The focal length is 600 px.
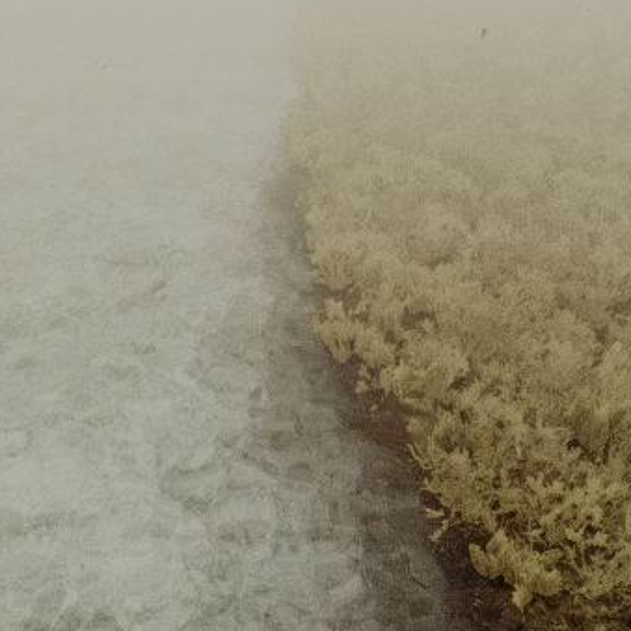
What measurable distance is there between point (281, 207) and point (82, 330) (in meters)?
3.73

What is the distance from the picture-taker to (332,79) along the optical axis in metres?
13.4

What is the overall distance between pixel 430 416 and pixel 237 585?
2.14m

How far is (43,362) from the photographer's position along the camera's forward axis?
5608mm

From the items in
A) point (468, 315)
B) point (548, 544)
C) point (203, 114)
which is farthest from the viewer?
point (203, 114)

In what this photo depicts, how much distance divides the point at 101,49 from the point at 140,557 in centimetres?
2083

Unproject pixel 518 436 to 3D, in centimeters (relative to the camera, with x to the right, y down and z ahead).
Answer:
(129, 80, 404)

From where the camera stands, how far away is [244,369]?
562 cm

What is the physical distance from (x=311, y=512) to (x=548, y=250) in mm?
3679

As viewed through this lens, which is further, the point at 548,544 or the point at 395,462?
the point at 395,462

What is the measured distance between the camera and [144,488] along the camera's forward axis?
4372 millimetres

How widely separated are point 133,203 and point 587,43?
13.0 m

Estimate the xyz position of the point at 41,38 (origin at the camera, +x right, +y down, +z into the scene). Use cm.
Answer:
(-1057, -1057, 2261)

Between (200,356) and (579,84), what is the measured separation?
35.5 ft

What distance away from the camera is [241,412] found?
5115 millimetres

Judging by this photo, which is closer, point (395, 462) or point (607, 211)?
point (395, 462)

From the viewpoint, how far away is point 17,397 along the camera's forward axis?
5.15 meters

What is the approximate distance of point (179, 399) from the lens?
5253mm

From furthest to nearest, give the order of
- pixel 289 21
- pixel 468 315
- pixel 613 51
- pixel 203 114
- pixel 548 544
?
pixel 289 21 → pixel 613 51 → pixel 203 114 → pixel 468 315 → pixel 548 544

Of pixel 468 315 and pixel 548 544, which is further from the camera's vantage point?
pixel 468 315

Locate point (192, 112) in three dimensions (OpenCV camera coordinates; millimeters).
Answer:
(-2846, -4527, 13634)

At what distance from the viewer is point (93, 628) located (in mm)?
3428

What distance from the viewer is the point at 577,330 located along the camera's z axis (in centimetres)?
540
